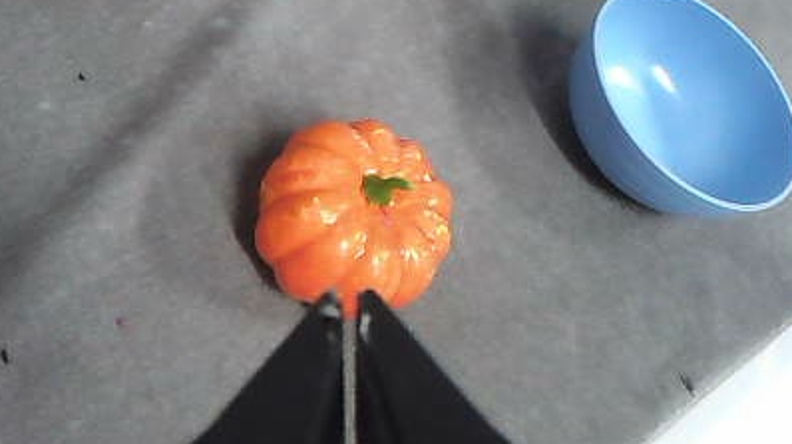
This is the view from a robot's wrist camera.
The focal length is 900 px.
Along the approach vector, what's the offset from the TCP to the pumpkin located at x=355, y=214? (in inches)
=> 7.9
